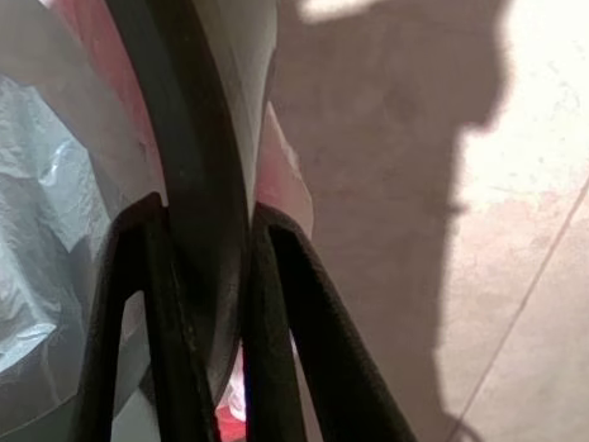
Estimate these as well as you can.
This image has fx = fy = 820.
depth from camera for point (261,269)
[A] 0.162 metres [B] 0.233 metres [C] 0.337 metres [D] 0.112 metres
[D]

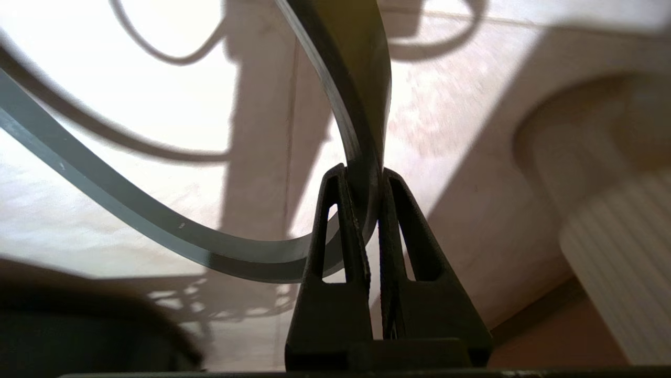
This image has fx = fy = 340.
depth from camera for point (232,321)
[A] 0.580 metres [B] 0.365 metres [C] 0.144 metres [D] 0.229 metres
[A]

